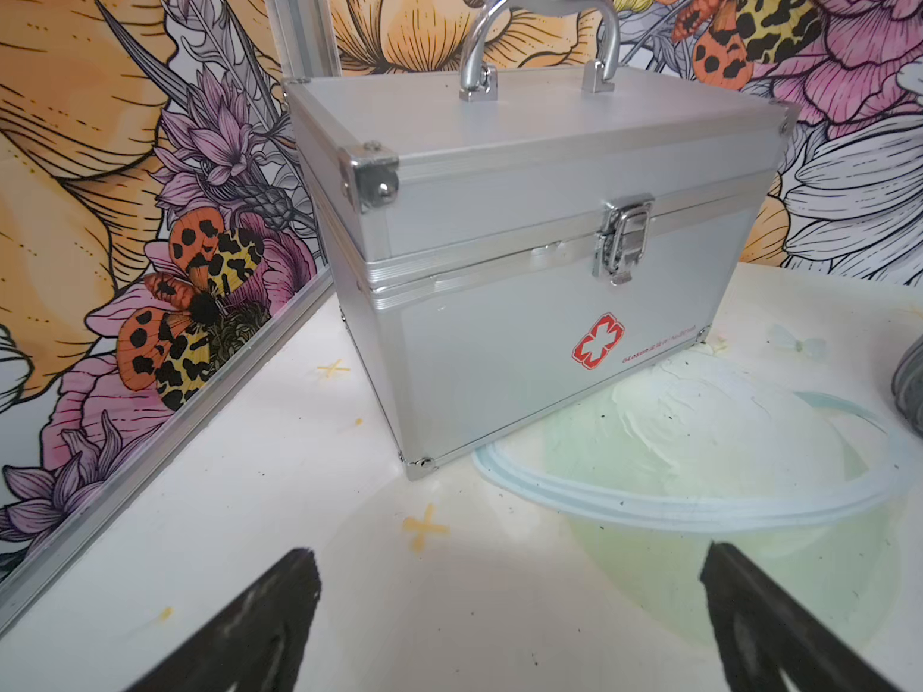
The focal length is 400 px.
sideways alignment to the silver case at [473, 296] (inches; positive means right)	-0.7
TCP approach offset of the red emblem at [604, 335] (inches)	6.0
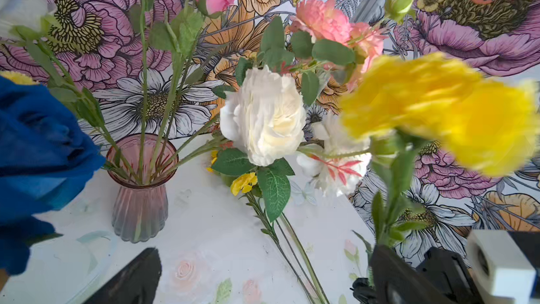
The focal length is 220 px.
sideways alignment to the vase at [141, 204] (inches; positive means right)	-8.4
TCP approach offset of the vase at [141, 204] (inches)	8.6
